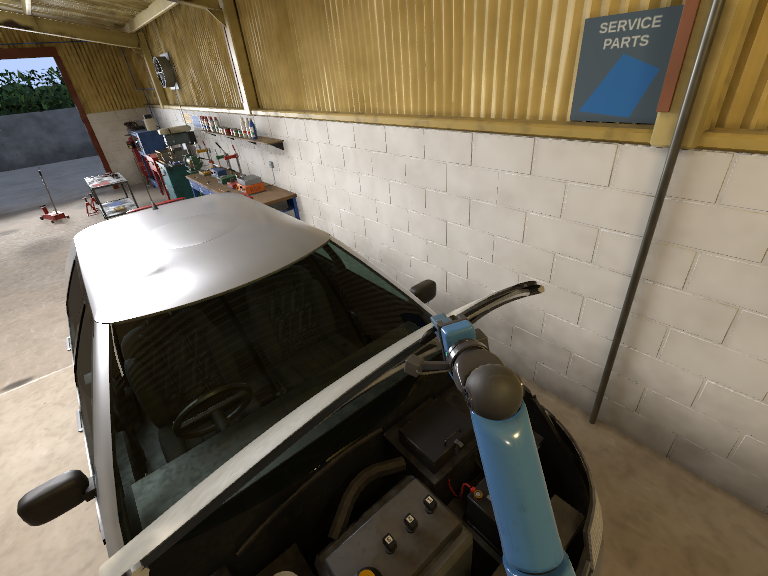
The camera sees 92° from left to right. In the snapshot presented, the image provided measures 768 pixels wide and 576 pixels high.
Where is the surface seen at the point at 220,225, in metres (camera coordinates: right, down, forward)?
(-0.976, -0.373, 2.229)

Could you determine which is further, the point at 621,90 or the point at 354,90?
the point at 354,90

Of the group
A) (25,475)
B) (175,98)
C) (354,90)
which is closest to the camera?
(25,475)

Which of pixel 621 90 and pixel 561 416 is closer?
pixel 621 90

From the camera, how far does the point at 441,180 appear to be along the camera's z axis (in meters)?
2.84

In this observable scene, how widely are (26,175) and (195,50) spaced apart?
11.57 meters

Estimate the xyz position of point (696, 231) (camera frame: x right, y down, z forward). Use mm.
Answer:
(1463, -265, 1748)

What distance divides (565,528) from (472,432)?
18.70 inches

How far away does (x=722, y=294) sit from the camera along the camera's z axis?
176.6 cm

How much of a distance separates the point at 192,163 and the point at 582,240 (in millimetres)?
6642

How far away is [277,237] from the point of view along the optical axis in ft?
6.77

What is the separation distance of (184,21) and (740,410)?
7841 mm

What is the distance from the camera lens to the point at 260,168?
542.1 centimetres

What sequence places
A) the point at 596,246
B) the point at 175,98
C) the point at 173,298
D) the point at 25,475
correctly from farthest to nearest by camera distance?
the point at 175,98, the point at 25,475, the point at 596,246, the point at 173,298

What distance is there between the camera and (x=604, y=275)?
216.1 centimetres

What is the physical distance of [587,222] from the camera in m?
2.12

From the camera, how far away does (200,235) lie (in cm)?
210.7

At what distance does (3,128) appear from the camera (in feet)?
44.23

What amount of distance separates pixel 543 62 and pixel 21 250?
842.1 centimetres

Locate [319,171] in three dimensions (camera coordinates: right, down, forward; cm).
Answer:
(-72.1, -130.3, 417.5)

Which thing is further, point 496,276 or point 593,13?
point 496,276

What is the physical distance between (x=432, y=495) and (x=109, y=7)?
28.712ft

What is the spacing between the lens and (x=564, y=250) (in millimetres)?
2293
